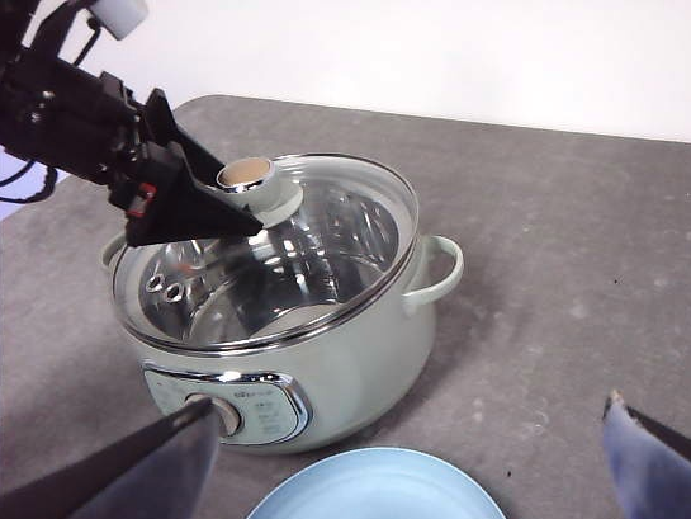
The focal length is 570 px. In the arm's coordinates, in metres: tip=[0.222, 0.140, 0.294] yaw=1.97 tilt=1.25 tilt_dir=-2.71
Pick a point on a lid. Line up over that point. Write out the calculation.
Lid: at (337, 215)
Where the gripper would land: below the image
Offset right in the image ≈ -0.077 m
Offset up in the image ≈ 0.350 m
Image right, in the arm's axes = (cos(yaw), sin(yaw)) = (cos(1.97), sin(1.97)) = (-0.389, 0.921)
Image up, in the arm's axes = (-sin(yaw), cos(yaw)) = (-0.921, -0.389)
Move = offset right × image right + offset up × image up = -0.077 × (-0.389, 0.921) + 0.350 × (-0.921, -0.389) = (-0.292, -0.207) m
New position = tip + move = (0.222, 0.140) + (-0.292, -0.207) = (-0.070, -0.067) m
Distance to move = √((-0.292)² + (-0.207)²) = 0.358 m
Lined up before moving (within 0.02 m)? 0.358 ≥ 0.02, so no
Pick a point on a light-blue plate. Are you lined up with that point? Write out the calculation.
Light-blue plate: at (363, 500)
Where the gripper would land: below the image
Offset right in the image ≈ -0.053 m
Offset up in the image ≈ 0.142 m
Image right, in the arm's axes = (cos(yaw), sin(yaw)) = (cos(1.97), sin(1.97)) = (-0.389, 0.921)
Image up, in the arm's axes = (-sin(yaw), cos(yaw)) = (-0.921, -0.389)
Move = offset right × image right + offset up × image up = -0.053 × (-0.389, 0.921) + 0.142 × (-0.921, -0.389) = (-0.110, -0.104) m
New position = tip + move = (0.222, 0.140) + (-0.110, -0.104) = (0.112, 0.036) m
Distance to move = √((-0.110)² + (-0.104)²) = 0.151 m
Lined up (within 0.02 m)? 0.151 ≥ 0.02, so no
